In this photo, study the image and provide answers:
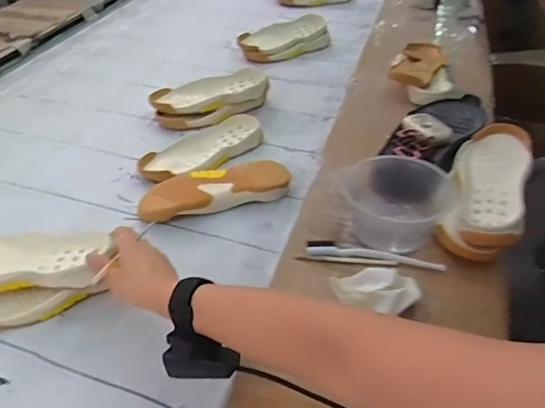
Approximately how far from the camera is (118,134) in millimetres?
914

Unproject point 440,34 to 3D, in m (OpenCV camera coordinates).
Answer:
(0.454, -0.462, 1.267)

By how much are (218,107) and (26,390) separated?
600 millimetres

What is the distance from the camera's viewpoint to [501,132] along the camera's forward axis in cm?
71.6

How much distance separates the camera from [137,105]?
0.98m

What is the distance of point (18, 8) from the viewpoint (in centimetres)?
133.0

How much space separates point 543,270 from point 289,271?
80.8 cm

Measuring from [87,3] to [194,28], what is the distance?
1.090ft

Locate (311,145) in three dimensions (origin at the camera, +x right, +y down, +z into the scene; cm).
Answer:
(7.7, -11.8, 93.1)

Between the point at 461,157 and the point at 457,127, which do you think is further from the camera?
the point at 457,127

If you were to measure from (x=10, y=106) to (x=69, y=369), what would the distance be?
2.232 ft

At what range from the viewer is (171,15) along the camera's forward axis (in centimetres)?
140.9

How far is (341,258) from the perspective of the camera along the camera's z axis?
1.938ft

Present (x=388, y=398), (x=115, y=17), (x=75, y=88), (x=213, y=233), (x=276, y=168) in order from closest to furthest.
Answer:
(x=388, y=398) < (x=213, y=233) < (x=276, y=168) < (x=75, y=88) < (x=115, y=17)

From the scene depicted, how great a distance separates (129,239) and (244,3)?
1.28 metres

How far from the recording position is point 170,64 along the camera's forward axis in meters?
1.28

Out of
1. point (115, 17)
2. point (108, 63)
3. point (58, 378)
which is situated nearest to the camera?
point (58, 378)

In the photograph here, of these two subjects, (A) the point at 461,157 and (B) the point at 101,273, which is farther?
(A) the point at 461,157

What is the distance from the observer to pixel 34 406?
488 millimetres

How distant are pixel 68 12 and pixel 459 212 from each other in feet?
4.02

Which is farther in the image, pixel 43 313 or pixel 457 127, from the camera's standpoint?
pixel 457 127

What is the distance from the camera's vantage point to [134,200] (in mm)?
746

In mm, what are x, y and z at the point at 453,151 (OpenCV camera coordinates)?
(283, -83, 736)
